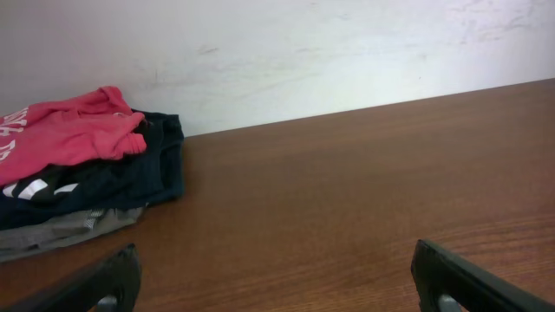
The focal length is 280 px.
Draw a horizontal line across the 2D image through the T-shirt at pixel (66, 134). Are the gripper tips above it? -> no
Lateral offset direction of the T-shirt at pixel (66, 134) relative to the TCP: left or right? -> left
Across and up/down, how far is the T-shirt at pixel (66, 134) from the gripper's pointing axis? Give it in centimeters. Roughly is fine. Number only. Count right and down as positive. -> [-29, 7]
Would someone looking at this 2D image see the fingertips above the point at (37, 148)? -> no
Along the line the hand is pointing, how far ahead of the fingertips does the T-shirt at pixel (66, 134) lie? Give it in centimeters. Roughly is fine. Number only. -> 28
